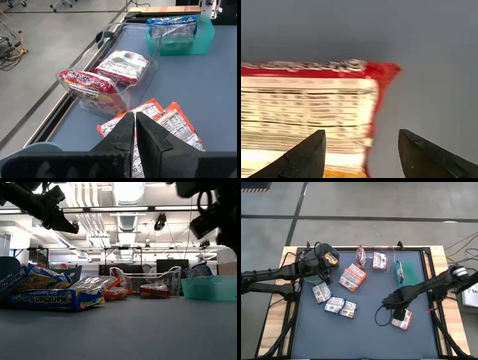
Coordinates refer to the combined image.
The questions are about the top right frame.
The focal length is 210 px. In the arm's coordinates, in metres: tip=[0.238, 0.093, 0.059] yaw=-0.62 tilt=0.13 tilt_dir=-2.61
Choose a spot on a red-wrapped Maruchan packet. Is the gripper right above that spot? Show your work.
Red-wrapped Maruchan packet: pixel (283, 116)
Going straight down, the gripper lands at: (365, 112)
Gap right in the image ≈ -0.053 m
Gap up in the image ≈ -0.002 m
Image right, in the arm's axes = (cos(yaw), sin(yaw)) = (cos(-0.62), sin(-0.62)) = (0.814, -0.581)
Image up, in the arm's axes = (-sin(yaw), cos(yaw)) = (0.581, 0.814)
Move = gap right × image right + gap up × image up = -0.053 × (0.814, -0.581) + (-0.002) × (0.581, 0.814) = (-0.044, 0.029) m
New position = tip + move = (0.238, 0.093) + (-0.044, 0.029) = (0.194, 0.122) m
Length of the move = √((-0.044)² + 0.029²) = 0.053 m
Lined up (within 0.02 m)? 0.053 ≥ 0.02, so no
